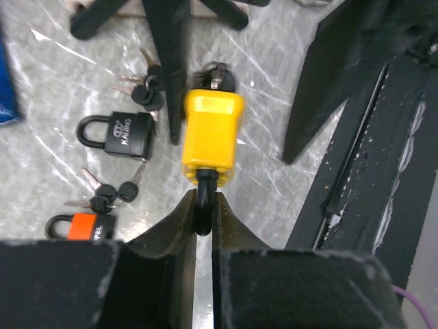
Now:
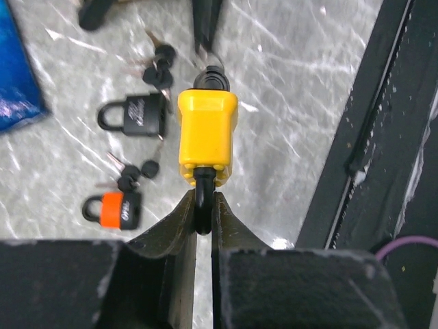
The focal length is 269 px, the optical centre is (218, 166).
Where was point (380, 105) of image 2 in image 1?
[357, 153]
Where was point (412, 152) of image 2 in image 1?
[382, 201]
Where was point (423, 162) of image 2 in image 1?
[391, 211]
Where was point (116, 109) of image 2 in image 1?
[99, 124]
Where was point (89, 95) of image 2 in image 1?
[70, 105]
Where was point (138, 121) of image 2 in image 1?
[122, 140]
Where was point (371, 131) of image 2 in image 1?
[348, 176]
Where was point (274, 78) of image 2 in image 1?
[263, 115]
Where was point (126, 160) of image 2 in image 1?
[103, 179]
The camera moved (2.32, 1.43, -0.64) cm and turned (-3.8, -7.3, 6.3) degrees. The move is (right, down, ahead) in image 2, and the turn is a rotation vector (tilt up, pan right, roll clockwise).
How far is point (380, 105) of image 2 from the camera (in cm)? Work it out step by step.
In image 1: (357, 153)
Lens distortion: small
With the camera's turn undone = (357, 153) rotated by (3.8, 7.3, -6.3) degrees = (401, 115)
Parallax in x = 401 - 380 = 21 px
Pixels from centre = 401 - 218 = 183 px
Depth = (focal length * move right - pixels from centre * move ahead) / parallax = (269 * 2.32 - 183 * (-0.64)) / 21 = (624.08 - (-117.12)) / 21 = 741.2 / 21 = 35.3 cm
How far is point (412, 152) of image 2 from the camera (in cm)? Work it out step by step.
In image 1: (382, 201)
Lens distortion: small
With the camera's turn undone = (382, 201) rotated by (3.8, 7.3, -6.3) degrees = (435, 164)
Parallax in x = 435 - 412 = 23 px
Pixels from centre = 435 - 218 = 217 px
Depth = (focal length * move right - pixels from centre * move ahead) / parallax = (269 * 2.32 - 217 * (-0.64)) / 23 = (624.08 - (-138.88)) / 23 = 762.96 / 23 = 33.2 cm
